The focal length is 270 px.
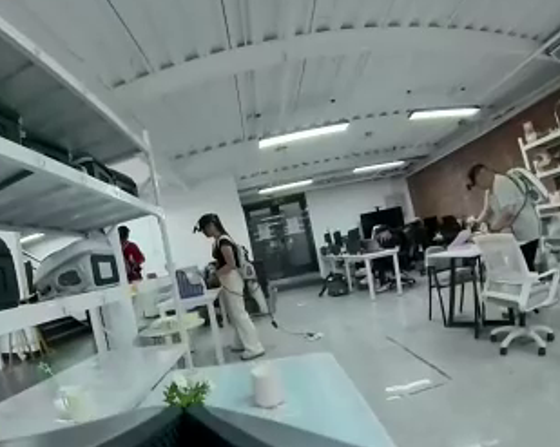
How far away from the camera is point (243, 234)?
204.61 inches

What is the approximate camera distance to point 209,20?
1.978 m

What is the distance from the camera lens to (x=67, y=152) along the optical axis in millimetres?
887

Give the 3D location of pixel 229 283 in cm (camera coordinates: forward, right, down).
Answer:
(277.9, -51.2, 61.9)

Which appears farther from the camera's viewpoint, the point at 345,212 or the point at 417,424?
the point at 345,212

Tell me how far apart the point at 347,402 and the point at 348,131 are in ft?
15.699

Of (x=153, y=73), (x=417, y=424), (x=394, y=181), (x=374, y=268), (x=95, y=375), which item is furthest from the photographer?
(x=394, y=181)

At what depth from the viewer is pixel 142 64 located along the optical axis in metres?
2.144

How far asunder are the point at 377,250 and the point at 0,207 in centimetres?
499.3

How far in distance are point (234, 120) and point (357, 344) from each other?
3.126 meters

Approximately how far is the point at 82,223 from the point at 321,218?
4.629 m

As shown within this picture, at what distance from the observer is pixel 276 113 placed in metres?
3.796

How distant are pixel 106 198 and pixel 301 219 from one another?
4593 millimetres

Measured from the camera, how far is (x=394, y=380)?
1.831m

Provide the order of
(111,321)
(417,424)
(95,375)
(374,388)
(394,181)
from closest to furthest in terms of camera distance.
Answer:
(95,375), (417,424), (111,321), (374,388), (394,181)

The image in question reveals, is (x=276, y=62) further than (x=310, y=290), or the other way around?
(x=310, y=290)

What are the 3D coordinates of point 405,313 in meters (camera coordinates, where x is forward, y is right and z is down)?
(3.368, 1.606, 1.064)

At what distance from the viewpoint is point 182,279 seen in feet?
8.603

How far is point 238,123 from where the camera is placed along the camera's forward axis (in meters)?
3.849

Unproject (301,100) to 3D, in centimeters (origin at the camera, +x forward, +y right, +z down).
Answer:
(364.5, 33.2, -160.8)

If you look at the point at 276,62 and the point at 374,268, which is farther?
the point at 374,268

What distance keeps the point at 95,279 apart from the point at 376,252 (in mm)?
4516

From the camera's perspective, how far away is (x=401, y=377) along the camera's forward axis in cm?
186.8
